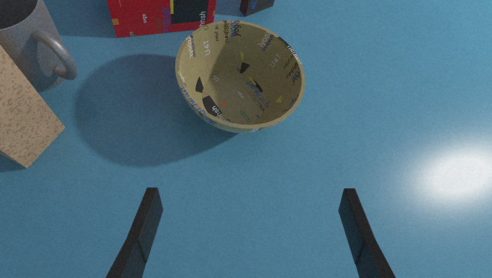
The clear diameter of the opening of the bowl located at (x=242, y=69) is 12.6 cm.
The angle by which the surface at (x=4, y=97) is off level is 90°.
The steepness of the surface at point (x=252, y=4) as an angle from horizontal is 90°.
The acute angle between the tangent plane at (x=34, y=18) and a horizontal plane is 90°.
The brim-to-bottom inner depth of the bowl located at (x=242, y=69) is 5.4 cm.
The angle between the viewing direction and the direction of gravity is 27°.
